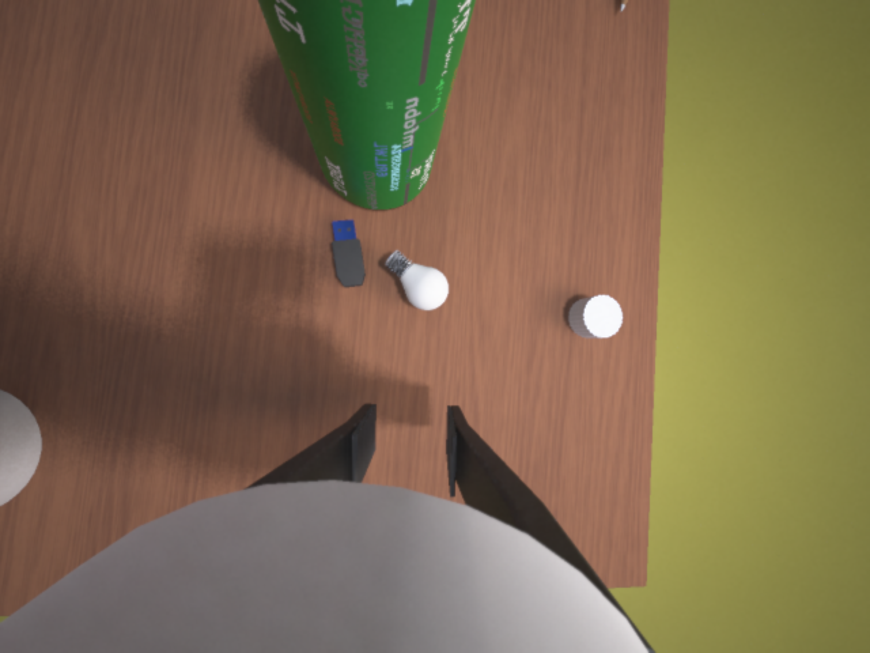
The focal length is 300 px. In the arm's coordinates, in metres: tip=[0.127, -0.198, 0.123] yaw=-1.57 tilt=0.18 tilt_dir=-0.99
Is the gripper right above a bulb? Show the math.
Bulb: at (419, 282)
Where the gripper would land: (407, 413)
Offset right in the image ≈ 0.003 m
Offset up in the image ≈ 0.074 m
Image right, in the arm's axes = (cos(yaw), sin(yaw)) = (cos(-1.57), sin(-1.57)) = (0.001, -1.000)
Image up, in the arm's axes = (-sin(yaw), cos(yaw)) = (1.000, 0.001)
Move = offset right × image right + offset up × image up = 0.003 × (0.001, -1.000) + 0.074 × (1.000, 0.001) = (0.074, -0.003) m
New position = tip + move = (0.127, -0.198) + (0.074, -0.003) = (0.201, -0.201) m
Distance to move = √(0.074² + (-0.003)²) = 0.074 m
Lined up (within 0.02 m)? 0.074 ≥ 0.02, so no
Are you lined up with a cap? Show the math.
Cap: at (596, 317)
Where the gripper would land: (407, 413)
Offset right in the image ≈ 0.113 m
Offset up in the image ≈ 0.060 m
Image right, in the arm's axes = (cos(yaw), sin(yaw)) = (cos(-1.57), sin(-1.57)) = (0.001, -1.000)
Image up, in the arm's axes = (-sin(yaw), cos(yaw)) = (1.000, 0.001)
Move = offset right × image right + offset up × image up = 0.113 × (0.001, -1.000) + 0.060 × (1.000, 0.001) = (0.060, -0.113) m
New position = tip + move = (0.127, -0.198) + (0.060, -0.113) = (0.187, -0.311) m
Distance to move = √(0.060² + (-0.113)²) = 0.128 m
Lined up (within 0.02 m)? 0.128 ≥ 0.02, so no
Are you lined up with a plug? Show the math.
Plug: at (348, 253)
Where the gripper would land: (407, 413)
Offset right in the image ≈ -0.036 m
Offset up in the image ≈ 0.091 m
Image right, in the arm's axes = (cos(yaw), sin(yaw)) = (cos(-1.57), sin(-1.57)) = (0.001, -1.000)
Image up, in the arm's axes = (-sin(yaw), cos(yaw)) = (1.000, 0.001)
Move = offset right × image right + offset up × image up = -0.036 × (0.001, -1.000) + 0.091 × (1.000, 0.001) = (0.091, 0.036) m
New position = tip + move = (0.127, -0.198) + (0.091, 0.036) = (0.218, -0.162) m
Distance to move = √(0.091² + 0.036²) = 0.098 m
Lined up (within 0.02 m)? 0.098 ≥ 0.02, so no
